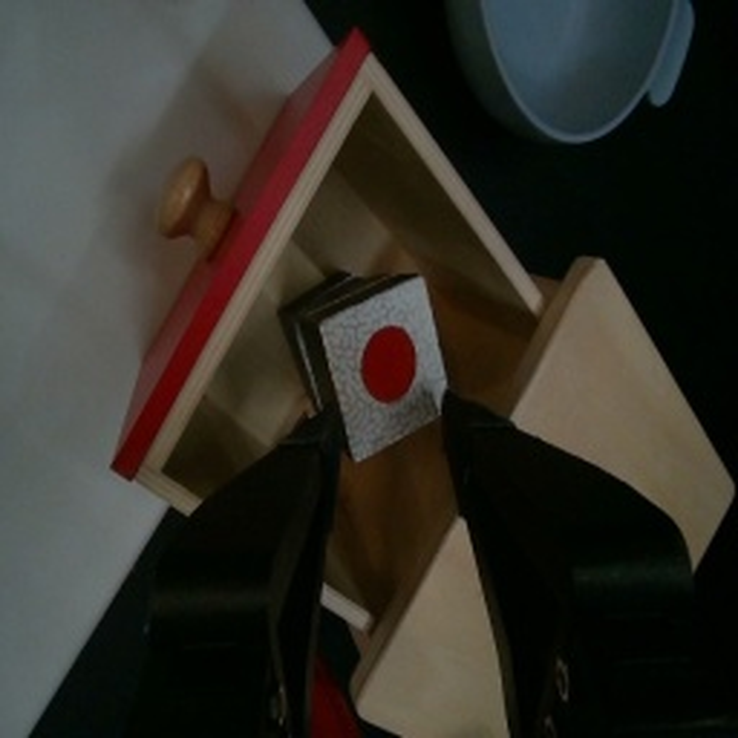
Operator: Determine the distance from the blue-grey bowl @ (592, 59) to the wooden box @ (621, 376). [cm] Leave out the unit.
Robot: 14.5
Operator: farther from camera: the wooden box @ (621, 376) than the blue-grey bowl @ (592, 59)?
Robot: Nope
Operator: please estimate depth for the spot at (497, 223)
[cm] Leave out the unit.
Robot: 26.2
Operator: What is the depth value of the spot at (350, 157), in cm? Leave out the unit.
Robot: 18.7
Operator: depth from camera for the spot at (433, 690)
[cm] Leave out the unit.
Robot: 16.3
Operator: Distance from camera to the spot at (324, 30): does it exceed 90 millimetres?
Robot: Yep
